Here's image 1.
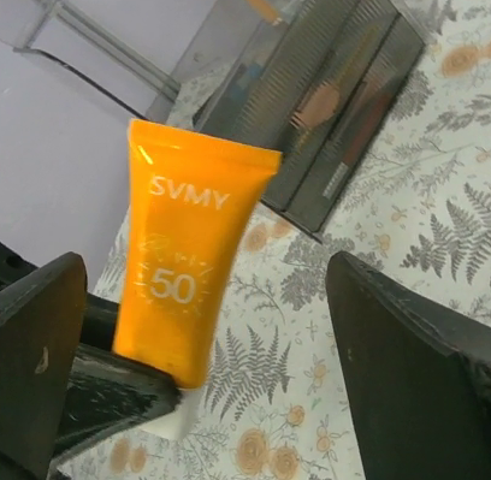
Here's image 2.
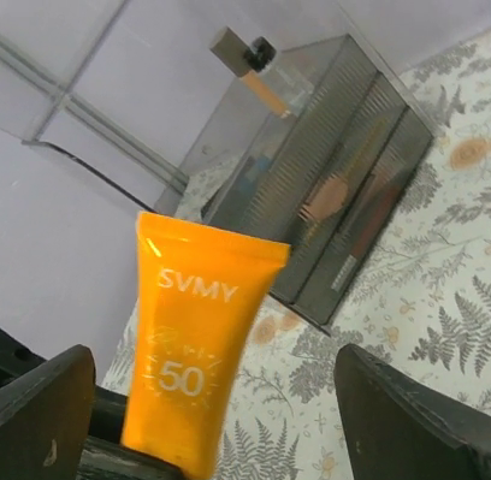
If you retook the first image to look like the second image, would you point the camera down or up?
up
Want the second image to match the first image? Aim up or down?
down
